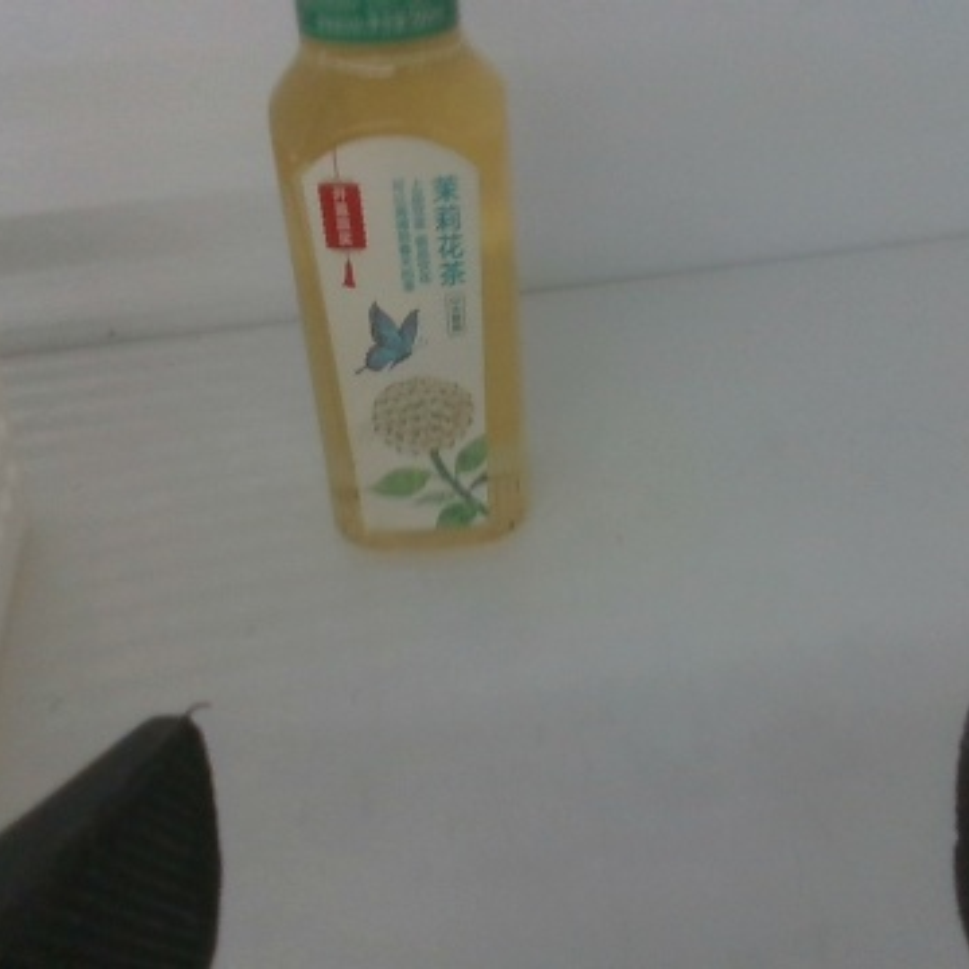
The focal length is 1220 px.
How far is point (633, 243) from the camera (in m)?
0.517
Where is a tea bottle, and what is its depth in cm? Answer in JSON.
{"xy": [410, 297], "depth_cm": 31.1}
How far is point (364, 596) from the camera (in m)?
0.356
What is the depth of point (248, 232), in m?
0.483
